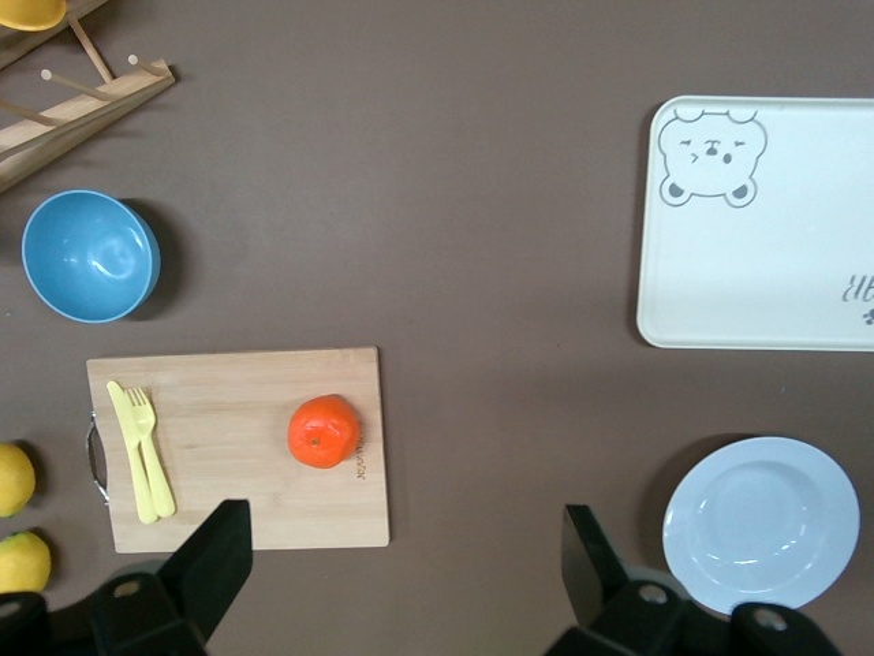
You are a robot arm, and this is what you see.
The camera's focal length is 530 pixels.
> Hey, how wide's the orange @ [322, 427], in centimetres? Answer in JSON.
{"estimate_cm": 7.3}
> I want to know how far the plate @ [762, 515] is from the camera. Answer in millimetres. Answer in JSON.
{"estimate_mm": 618}
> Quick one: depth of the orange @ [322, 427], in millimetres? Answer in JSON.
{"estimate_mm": 543}
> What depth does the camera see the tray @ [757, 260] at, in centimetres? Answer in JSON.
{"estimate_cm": 57.7}
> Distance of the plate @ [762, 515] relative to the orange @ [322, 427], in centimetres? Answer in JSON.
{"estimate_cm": 51.9}
